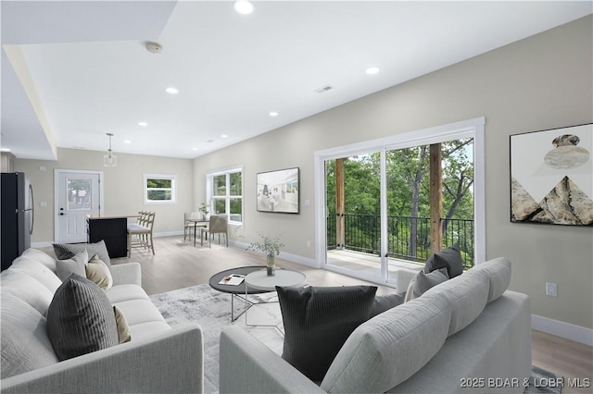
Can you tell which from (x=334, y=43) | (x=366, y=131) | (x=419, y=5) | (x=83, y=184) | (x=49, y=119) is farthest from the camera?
(x=83, y=184)

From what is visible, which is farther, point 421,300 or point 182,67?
point 182,67

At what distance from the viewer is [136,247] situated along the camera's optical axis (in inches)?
277

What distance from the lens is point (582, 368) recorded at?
6.77 feet

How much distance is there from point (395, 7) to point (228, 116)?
3.52 meters

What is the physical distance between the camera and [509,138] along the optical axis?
9.23 ft

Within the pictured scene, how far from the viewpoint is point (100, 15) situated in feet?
5.40

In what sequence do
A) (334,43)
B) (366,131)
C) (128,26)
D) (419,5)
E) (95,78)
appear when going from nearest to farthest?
(128,26) < (419,5) < (334,43) < (95,78) < (366,131)

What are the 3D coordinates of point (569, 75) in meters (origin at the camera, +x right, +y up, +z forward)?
(2.36, 1.05, 2.47)

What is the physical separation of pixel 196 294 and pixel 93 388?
101 inches

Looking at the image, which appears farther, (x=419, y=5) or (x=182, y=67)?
(x=182, y=67)

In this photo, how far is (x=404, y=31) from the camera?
8.38 ft

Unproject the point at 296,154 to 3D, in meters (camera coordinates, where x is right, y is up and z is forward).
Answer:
(0.01, 0.81, 5.49)

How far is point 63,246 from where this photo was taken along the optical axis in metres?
2.47

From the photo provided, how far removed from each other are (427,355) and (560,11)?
2.98 metres

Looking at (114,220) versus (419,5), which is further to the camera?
(114,220)

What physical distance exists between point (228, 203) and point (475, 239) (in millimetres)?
6308

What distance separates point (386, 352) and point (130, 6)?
2.06 m

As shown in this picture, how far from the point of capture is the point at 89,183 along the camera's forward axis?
816 cm

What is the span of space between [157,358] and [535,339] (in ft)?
9.82

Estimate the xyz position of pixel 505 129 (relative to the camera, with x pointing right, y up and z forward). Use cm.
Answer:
(208, 67, 285)

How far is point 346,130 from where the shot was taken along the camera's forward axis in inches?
178

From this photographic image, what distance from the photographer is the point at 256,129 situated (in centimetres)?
604
